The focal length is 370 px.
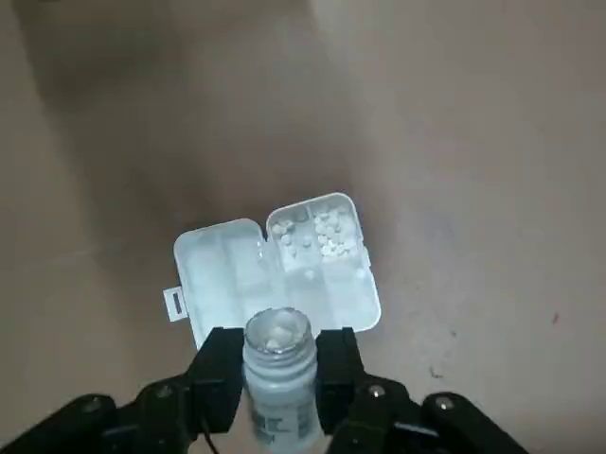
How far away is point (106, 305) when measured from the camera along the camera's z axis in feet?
1.115

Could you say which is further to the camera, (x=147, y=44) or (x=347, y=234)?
(x=147, y=44)

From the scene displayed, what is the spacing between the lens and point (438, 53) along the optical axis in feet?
0.954

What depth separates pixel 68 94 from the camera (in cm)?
33.8

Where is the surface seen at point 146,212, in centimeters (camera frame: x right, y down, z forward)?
(-14.5, -1.7, 33.1)

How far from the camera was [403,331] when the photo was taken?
30.3cm

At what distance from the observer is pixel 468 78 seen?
28.9cm

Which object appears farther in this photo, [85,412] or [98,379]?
[98,379]

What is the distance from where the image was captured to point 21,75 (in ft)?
1.128

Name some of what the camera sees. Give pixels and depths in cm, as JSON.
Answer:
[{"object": "white medicine bottle", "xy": [277, 387], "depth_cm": 11.8}, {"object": "white medicine box", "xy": [274, 270], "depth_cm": 30.2}]

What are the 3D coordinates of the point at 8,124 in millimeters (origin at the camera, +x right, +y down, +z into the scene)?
(-284, -102, 348)

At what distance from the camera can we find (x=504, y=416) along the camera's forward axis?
294mm

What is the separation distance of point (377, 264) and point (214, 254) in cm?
13.6

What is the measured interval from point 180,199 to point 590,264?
34.0cm

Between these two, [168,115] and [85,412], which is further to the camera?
[168,115]

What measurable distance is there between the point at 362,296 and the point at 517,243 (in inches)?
5.14

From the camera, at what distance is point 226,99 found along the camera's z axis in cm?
31.7

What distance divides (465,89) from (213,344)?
27.3 cm
